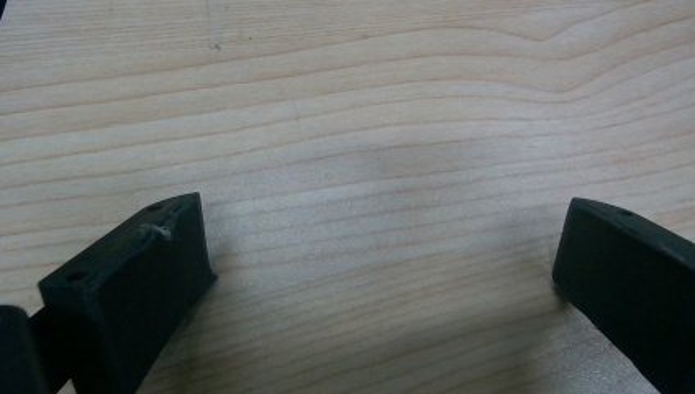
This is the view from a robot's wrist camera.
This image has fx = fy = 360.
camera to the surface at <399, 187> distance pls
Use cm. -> 10.8cm.
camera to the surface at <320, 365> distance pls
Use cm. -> 8.8cm.
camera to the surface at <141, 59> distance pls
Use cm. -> 12.8cm.
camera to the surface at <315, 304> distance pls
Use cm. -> 9.4cm.
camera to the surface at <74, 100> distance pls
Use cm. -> 12.0cm.
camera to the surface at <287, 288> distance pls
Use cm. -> 9.6cm.
